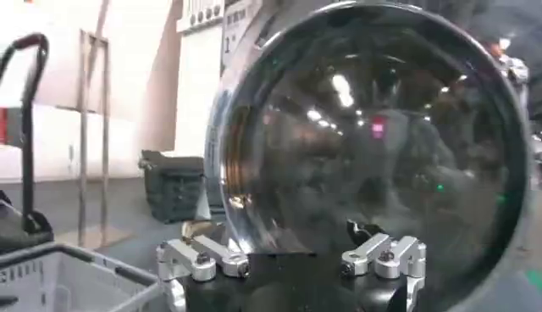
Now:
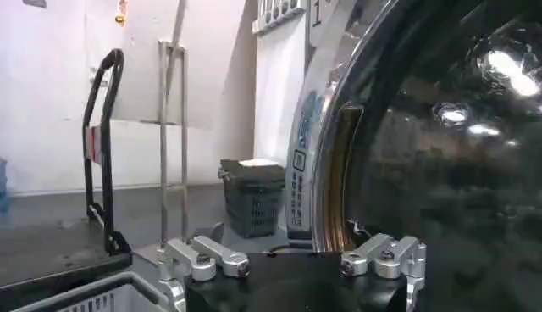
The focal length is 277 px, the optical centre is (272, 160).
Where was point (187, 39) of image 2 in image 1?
[111, 31]
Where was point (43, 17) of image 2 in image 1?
out of view
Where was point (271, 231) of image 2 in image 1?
[191, 217]
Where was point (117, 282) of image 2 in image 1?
[47, 250]
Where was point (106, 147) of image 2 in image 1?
[28, 129]
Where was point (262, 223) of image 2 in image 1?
[182, 209]
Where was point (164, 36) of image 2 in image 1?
[87, 25]
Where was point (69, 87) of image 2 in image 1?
out of view
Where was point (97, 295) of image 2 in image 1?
[26, 262]
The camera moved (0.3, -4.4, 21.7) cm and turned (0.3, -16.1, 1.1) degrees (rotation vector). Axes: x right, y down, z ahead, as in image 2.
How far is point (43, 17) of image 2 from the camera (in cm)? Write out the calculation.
Same point in image 1: out of view, so can't triangulate
Estimated depth ≈ 240.9 cm
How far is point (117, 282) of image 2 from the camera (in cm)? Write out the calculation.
Same point in image 1: (47, 250)
Lens distortion: small
With the camera's turn undone = (47, 250) rotated by (-0.3, 16.1, -1.1) degrees = (156, 240)
Disparity in y = 240 − 282 = -42 px
Pixels from centre = 240 − 160 = 80 px
Depth = (focal length × move down − pixels from centre × move ahead) ÷ disparity = (277 × (-4.4) − 80 × 21.7) ÷ (-42) = (-1218.8 − 1736) ÷ (-42) = -2954.8 ÷ (-42) = 70.4 cm
